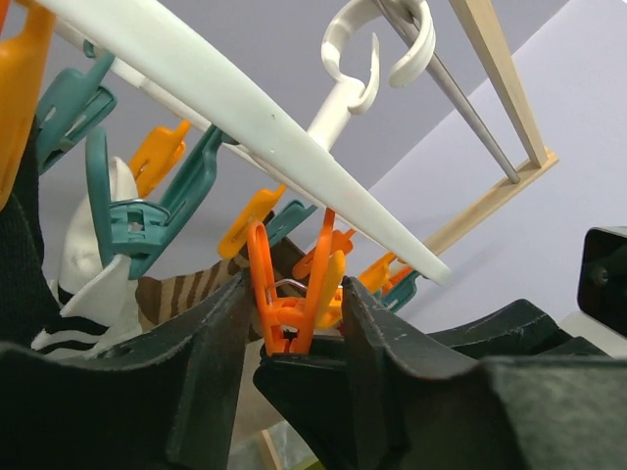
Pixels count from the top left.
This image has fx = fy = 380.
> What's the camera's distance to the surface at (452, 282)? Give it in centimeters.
73.2 cm
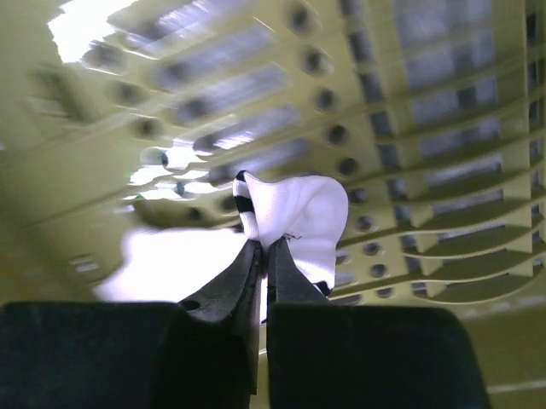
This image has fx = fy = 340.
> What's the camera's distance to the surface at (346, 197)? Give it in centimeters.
15.3 cm
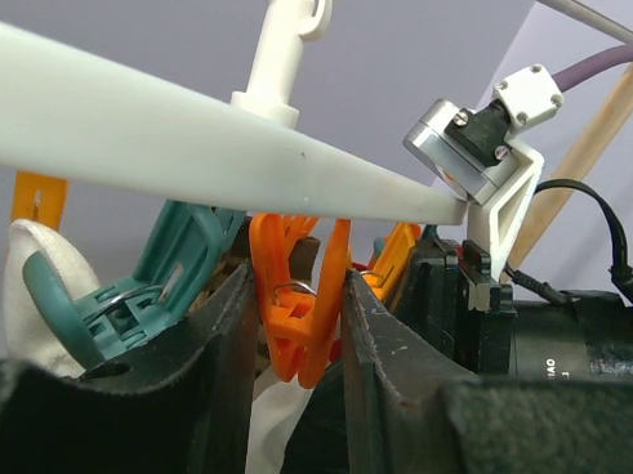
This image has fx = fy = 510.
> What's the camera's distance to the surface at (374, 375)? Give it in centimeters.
7.7 cm
